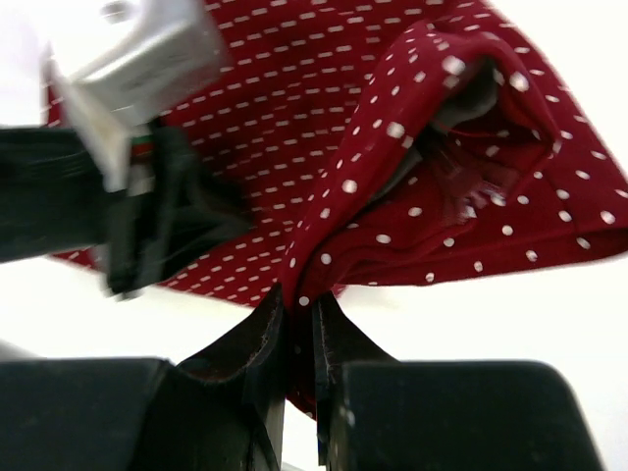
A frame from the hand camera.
Operator: depth of point x=567, y=252
Tell me briefly.
Robot: The camera depth at point x=567, y=252 is 14.8 centimeters.
Operator: When you look at this picture and think about how far things are from the camera, which would you say is nearer, point x=177, y=393 or point x=65, y=246? Answer in a sentence.
Robot: Point x=177, y=393 and point x=65, y=246 differ in depth, and the closer of them is point x=177, y=393.
Operator: How far do you reckon point x=33, y=113 is from point x=65, y=246? Answer in a sentence.
Robot: The direct distance between point x=33, y=113 and point x=65, y=246 works out to 16.6 centimeters.
Operator: What distance separates point x=602, y=334 from the camera? Tell me briefly.
Robot: The distance between the lens and point x=602, y=334 is 29.3 centimeters.
Operator: Straight-line distance, point x=567, y=252 to point x=155, y=59? Tell me briefly.
Robot: Straight-line distance, point x=567, y=252 to point x=155, y=59: 16.2 centimeters.
Operator: Which object has the greater depth, point x=140, y=118 or point x=33, y=113? Answer in a sentence.
Robot: From the camera's viewpoint, the farther of point x=140, y=118 and point x=33, y=113 is point x=33, y=113.
Operator: How far away does point x=155, y=59 sit from the point where this was shot? Answer in a sentence.
Robot: Seen from the camera, point x=155, y=59 lies at a depth of 12.1 centimeters.
